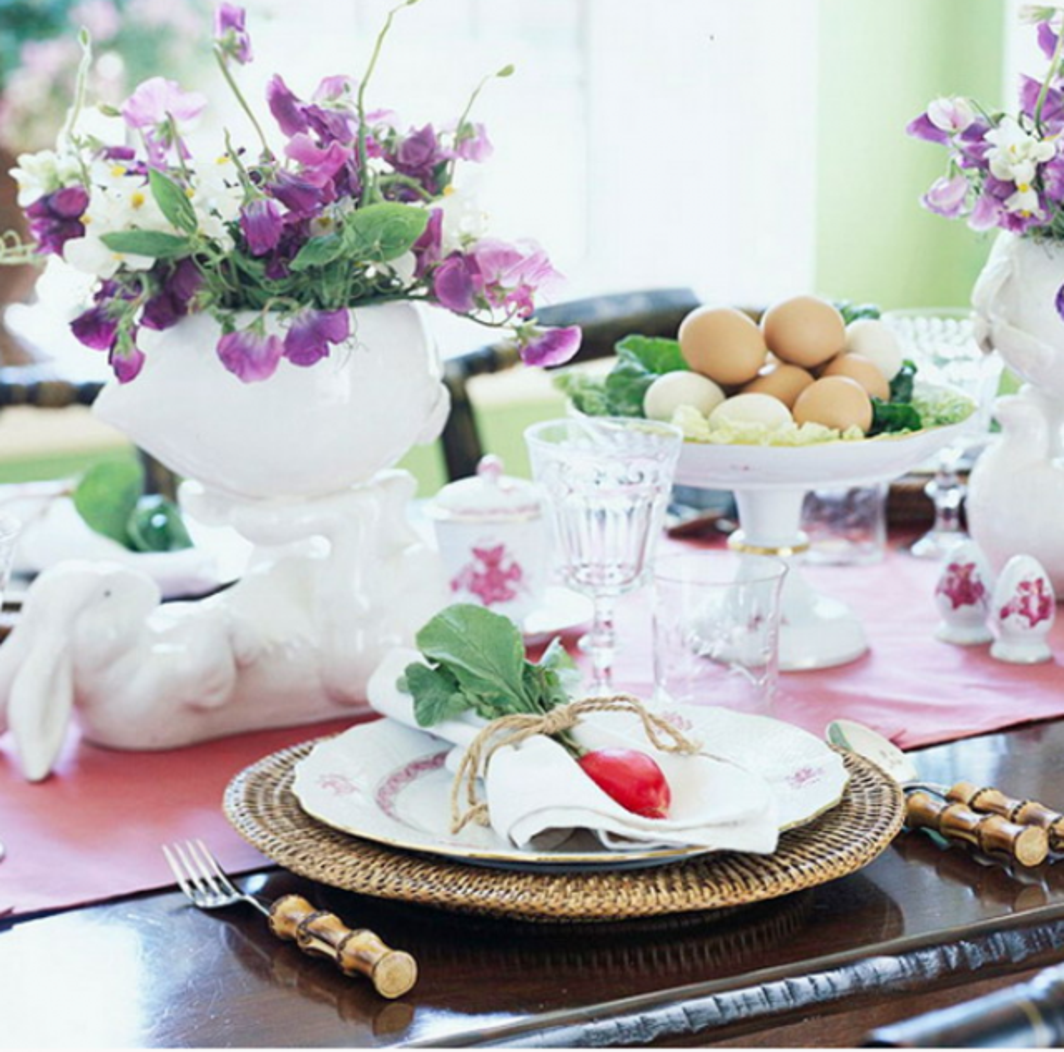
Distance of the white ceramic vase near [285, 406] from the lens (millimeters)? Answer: It's 1543 mm away.
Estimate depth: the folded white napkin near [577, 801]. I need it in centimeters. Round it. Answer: The folded white napkin near [577, 801] sits about 128 cm away.
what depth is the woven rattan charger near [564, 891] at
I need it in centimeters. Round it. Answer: Around 125 cm.
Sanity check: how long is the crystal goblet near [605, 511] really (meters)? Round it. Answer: I'd put the crystal goblet near [605, 511] at 0.16 m.
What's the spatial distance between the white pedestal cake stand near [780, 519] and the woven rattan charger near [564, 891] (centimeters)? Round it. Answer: Just about 55 cm.
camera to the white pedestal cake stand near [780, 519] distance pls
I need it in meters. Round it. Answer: Roughly 1.75 m from the viewpoint.
